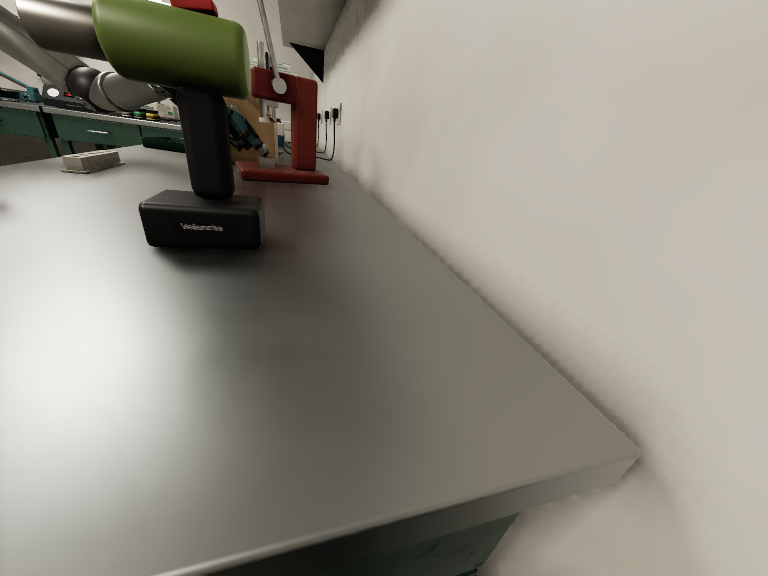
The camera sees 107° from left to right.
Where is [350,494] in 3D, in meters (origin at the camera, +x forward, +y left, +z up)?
(0.127, 0.015, -0.092)

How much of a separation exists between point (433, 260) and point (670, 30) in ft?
0.90

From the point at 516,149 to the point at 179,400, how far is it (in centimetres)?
33.4

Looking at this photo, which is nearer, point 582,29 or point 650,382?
point 650,382

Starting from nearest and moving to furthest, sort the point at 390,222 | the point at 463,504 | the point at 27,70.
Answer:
the point at 463,504 < the point at 390,222 < the point at 27,70

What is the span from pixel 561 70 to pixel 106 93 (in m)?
0.92

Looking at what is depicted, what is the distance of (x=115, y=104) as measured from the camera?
0.67m

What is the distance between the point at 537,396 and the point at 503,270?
13.9cm

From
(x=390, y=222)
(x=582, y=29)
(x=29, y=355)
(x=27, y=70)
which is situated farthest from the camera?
(x=27, y=70)

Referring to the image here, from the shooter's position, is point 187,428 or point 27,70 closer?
point 187,428

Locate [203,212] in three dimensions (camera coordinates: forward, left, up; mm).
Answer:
(304, 192, 80)

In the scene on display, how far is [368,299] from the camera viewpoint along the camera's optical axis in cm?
27.8

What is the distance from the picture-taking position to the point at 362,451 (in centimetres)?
14.5

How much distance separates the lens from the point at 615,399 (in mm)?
195

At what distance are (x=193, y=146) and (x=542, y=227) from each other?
0.35 meters

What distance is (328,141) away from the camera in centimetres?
171.3

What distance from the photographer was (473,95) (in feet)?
1.13

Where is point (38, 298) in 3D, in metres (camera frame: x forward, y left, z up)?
(0.213, 0.258, -0.008)

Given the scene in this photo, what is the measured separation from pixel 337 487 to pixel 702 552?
7.94 inches

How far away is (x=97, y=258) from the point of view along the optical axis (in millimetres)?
276

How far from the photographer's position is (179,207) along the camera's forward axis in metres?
0.30

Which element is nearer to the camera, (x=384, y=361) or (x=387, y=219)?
(x=384, y=361)

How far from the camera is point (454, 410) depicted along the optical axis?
175 millimetres
